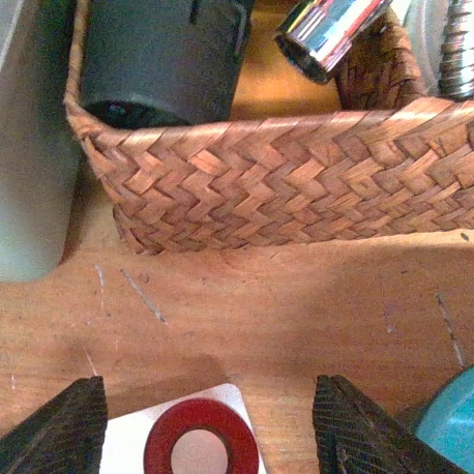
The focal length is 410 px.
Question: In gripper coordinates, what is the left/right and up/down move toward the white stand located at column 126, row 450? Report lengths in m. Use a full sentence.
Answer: To center the white stand located at column 126, row 450 on the tool axis, the gripper moves 0.030 m to the left and 0.059 m down.

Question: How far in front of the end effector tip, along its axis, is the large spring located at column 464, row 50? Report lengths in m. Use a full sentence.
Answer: Measured along the approach axis, the fingertips are short of the large spring located at column 464, row 50 by 0.072 m.

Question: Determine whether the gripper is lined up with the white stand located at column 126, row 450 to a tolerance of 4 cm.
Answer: no

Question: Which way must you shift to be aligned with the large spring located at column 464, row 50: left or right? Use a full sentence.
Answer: Compared with the jaws, the large spring located at column 464, row 50 is off to the right.

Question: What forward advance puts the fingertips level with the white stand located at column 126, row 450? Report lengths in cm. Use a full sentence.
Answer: The axial distance from the jaws to the white stand located at column 126, row 450 is 3.1 cm.

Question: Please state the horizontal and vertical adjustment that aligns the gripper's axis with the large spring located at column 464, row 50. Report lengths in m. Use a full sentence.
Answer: The sideways and vertical offset from the gripper's axis to the large spring located at column 464, row 50 is 0.081 m to the right and 0.075 m up.

